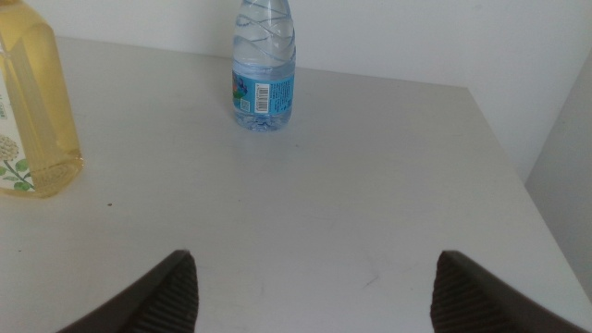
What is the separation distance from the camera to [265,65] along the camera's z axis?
401mm

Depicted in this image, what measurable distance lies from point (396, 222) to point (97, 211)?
241 mm

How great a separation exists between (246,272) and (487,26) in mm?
466

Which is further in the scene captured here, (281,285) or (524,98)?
(524,98)

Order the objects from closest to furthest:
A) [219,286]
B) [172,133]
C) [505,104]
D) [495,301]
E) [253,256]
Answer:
[495,301] < [219,286] < [253,256] < [172,133] < [505,104]

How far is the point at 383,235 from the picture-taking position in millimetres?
334

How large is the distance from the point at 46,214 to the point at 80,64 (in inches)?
12.33

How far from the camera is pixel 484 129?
50.7 cm

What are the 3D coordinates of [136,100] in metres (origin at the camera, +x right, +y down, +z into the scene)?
(-0.180, -0.080, 0.493)

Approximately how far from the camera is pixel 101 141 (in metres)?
0.414

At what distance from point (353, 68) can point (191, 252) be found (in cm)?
40.0

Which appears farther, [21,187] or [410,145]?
[410,145]

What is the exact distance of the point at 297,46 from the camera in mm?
594

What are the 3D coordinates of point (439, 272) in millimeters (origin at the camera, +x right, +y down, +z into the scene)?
(41, 28, 113)

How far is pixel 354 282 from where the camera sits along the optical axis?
291mm

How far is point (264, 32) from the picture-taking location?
0.392 m

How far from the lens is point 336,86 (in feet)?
1.892

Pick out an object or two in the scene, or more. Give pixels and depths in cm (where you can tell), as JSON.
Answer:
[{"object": "tea bottle", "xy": [30, 102], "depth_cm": 29.8}, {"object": "water bottle", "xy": [264, 67]}]
